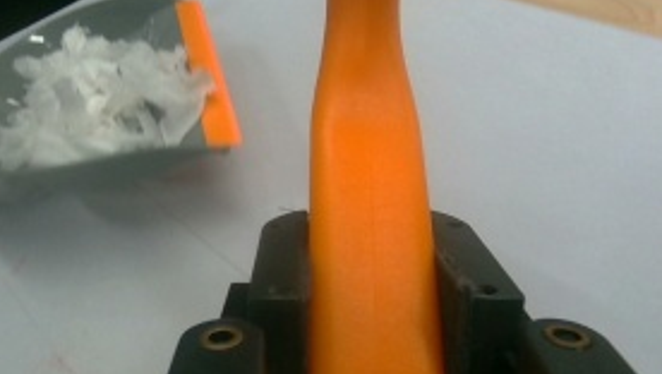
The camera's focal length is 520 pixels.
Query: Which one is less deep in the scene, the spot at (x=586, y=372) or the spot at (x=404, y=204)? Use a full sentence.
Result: Of the spot at (x=404, y=204) and the spot at (x=586, y=372), the one nearer the lens is the spot at (x=586, y=372).
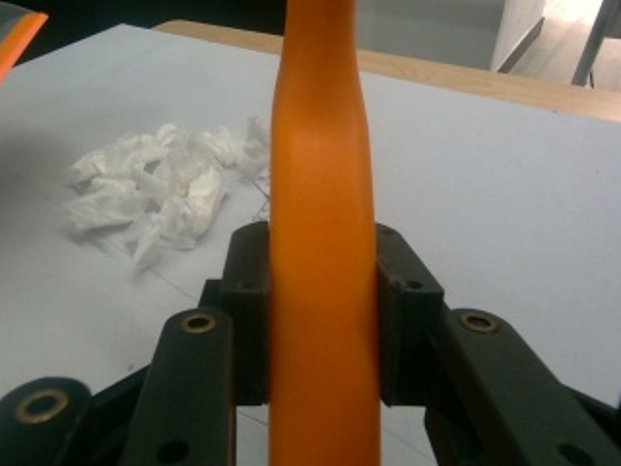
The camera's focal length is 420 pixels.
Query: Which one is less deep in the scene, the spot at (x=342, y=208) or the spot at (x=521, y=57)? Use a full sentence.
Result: Of the spot at (x=521, y=57) and the spot at (x=342, y=208), the one nearer the lens is the spot at (x=342, y=208).
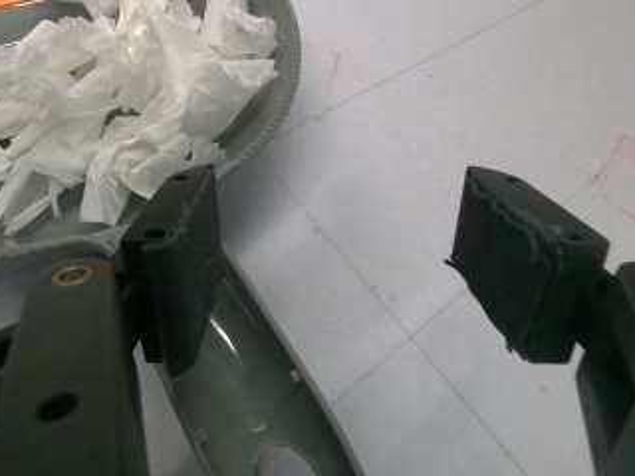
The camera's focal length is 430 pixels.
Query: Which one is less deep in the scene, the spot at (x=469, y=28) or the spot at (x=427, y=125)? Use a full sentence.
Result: Of the spot at (x=427, y=125) and the spot at (x=469, y=28), the one nearer the lens is the spot at (x=427, y=125).
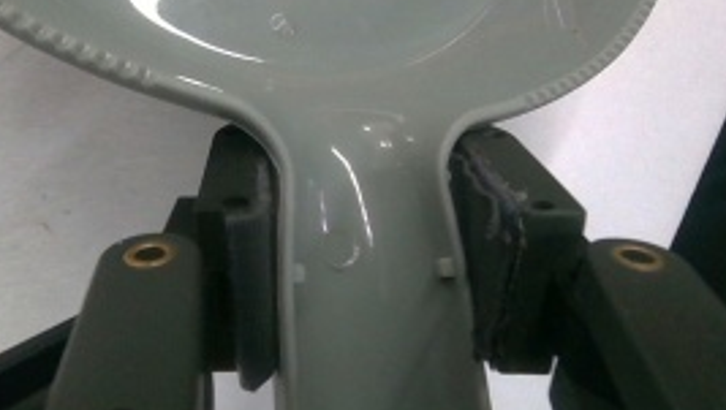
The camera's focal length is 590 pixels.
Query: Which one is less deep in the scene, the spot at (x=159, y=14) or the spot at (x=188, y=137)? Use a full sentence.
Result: Of the spot at (x=188, y=137) and the spot at (x=159, y=14), the one nearer the lens is the spot at (x=159, y=14).
